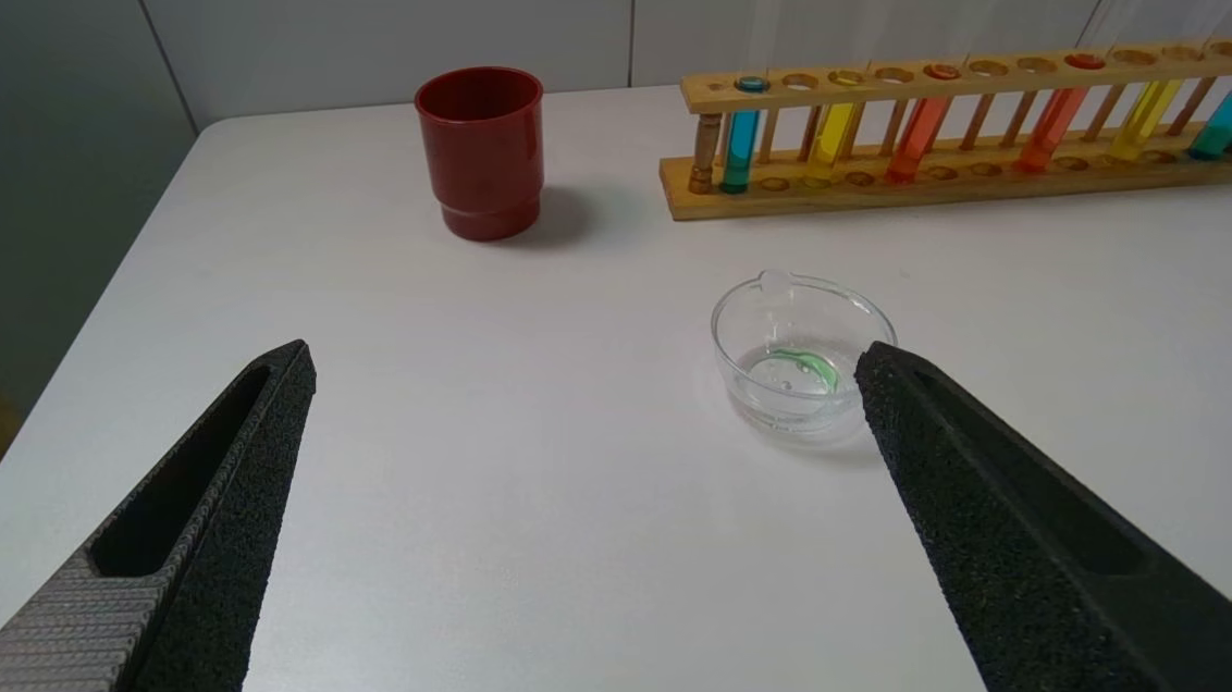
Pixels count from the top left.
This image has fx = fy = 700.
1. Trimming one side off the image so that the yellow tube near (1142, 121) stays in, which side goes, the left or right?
left
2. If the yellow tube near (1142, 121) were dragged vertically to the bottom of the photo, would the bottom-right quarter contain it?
yes
